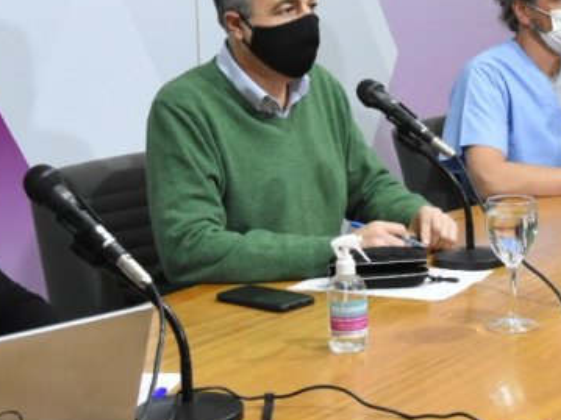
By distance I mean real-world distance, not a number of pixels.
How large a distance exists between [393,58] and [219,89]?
1840 millimetres

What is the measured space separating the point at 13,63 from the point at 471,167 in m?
1.12

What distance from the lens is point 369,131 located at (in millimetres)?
4589

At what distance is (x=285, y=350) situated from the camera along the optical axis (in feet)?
6.92

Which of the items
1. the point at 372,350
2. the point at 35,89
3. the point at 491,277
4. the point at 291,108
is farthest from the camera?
the point at 35,89

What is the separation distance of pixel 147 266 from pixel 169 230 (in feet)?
1.12

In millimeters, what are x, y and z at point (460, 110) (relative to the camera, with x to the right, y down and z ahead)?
(447, -249, 3559)

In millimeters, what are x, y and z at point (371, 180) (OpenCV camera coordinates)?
(199, -65, 3160)

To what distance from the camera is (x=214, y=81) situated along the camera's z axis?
2.92 meters

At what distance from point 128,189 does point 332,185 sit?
1.39 feet

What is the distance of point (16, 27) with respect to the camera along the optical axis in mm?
3498

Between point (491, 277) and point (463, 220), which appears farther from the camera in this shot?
point (463, 220)

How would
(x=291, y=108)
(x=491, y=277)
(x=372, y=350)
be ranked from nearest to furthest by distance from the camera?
(x=372, y=350), (x=491, y=277), (x=291, y=108)

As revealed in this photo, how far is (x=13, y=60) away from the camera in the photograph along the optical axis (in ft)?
11.5

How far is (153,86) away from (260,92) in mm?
1016

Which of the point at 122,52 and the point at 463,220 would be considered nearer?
the point at 463,220

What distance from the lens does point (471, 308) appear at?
2.31 metres

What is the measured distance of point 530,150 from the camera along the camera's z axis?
3.58m

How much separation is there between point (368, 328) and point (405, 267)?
1.16 feet

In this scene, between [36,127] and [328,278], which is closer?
[328,278]

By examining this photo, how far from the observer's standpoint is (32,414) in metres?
1.51

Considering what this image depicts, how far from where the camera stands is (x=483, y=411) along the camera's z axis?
1.79 meters

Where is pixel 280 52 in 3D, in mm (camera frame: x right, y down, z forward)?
(0, -312, 2856)
